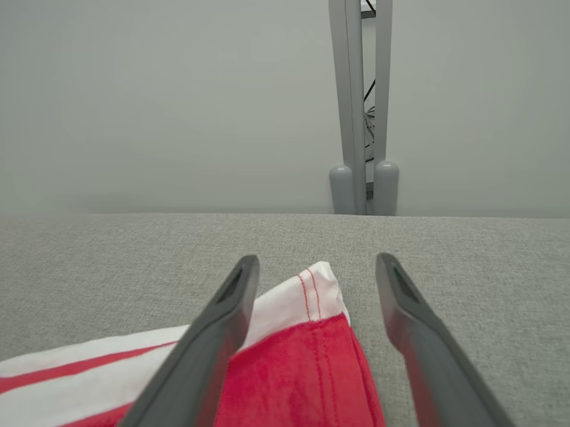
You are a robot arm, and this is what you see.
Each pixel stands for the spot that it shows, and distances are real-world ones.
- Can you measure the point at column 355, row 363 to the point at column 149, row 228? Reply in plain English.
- In the real scene, the point at column 355, row 363 and the point at column 149, row 228 are separated by 20.6 cm, point to point.
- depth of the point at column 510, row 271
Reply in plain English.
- From where the picture was taken, the point at column 510, row 271 is about 15.0 cm away.
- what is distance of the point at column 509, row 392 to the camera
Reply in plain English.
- Looking through the camera, the point at column 509, row 392 is about 10.4 cm away.
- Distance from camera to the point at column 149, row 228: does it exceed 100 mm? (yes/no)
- yes
